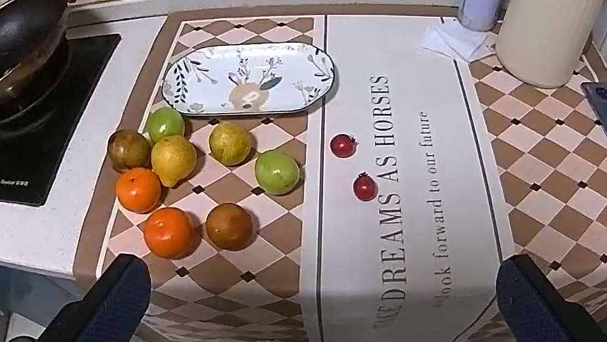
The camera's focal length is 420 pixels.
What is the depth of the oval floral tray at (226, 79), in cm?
68.1
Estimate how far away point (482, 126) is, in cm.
59.9
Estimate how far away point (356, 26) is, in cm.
75.2
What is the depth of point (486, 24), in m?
0.726
